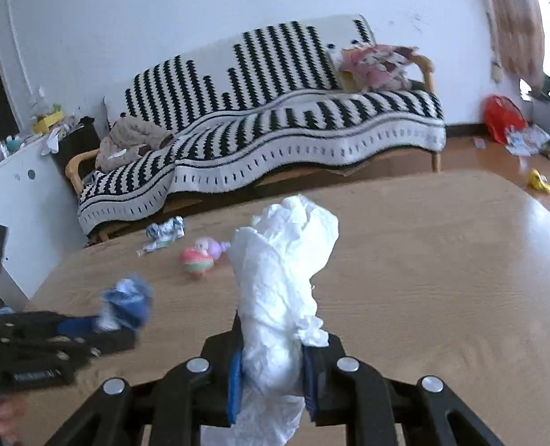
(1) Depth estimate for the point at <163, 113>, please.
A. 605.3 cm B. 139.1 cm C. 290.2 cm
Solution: B
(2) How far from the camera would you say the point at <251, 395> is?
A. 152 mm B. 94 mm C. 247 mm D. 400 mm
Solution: B
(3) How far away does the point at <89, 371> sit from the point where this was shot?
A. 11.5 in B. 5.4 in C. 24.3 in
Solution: A
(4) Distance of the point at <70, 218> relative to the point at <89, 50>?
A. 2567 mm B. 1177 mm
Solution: B
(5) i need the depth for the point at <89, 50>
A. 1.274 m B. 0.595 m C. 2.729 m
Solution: A
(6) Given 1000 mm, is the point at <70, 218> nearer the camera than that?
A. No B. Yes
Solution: A
